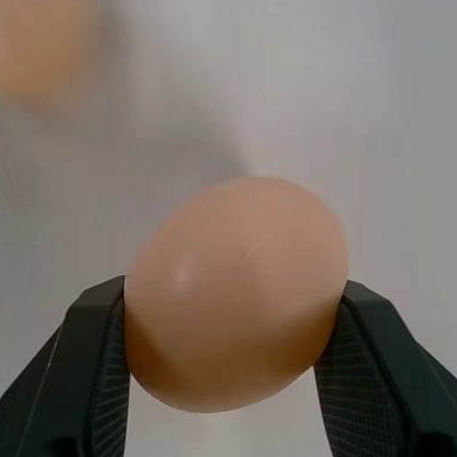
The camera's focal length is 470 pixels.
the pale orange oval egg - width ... 0.037 m
